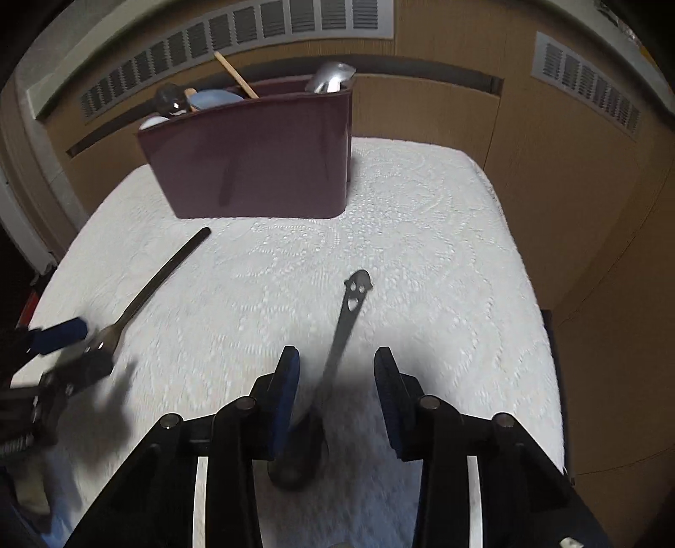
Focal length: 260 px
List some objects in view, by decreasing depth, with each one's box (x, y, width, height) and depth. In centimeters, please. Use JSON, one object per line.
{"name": "metal spoon", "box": [305, 61, 51, 33], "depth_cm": 16.5}
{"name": "purple plastic bin", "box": [138, 76, 214, 142], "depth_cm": 16.1}
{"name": "black utensil", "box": [154, 83, 35, 34], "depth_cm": 16.1}
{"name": "metal spoon", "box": [268, 270, 105, 221], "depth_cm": 10.4}

